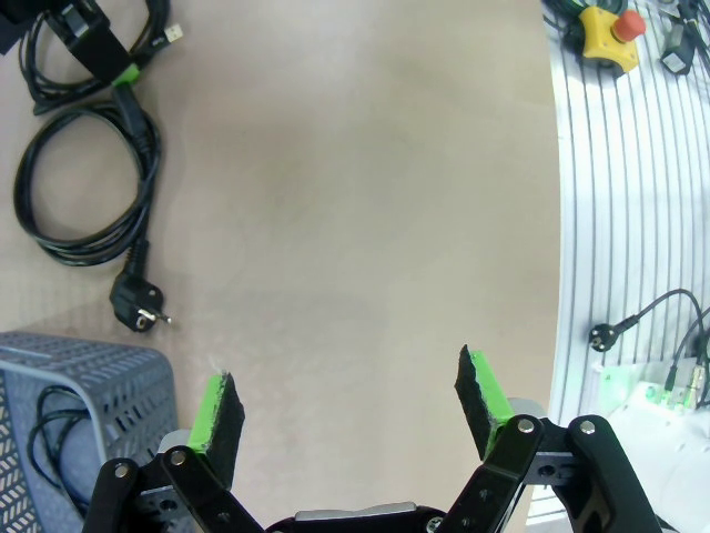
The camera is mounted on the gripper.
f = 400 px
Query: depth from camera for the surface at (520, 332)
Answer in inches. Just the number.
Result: 12
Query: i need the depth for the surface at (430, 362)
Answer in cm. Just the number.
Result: 30
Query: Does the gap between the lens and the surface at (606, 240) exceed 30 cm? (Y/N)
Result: Y
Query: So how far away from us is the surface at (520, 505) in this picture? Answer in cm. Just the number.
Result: 30
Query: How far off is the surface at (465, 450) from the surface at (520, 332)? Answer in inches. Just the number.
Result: 4
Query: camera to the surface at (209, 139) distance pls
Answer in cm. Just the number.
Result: 29
